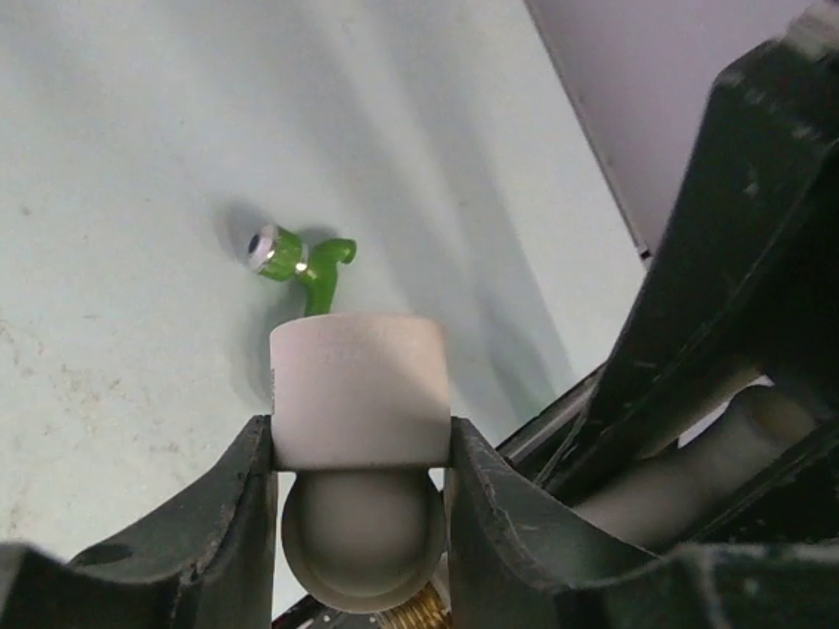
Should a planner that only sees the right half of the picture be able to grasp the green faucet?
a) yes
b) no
b) no

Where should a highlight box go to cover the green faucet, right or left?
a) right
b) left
b) left

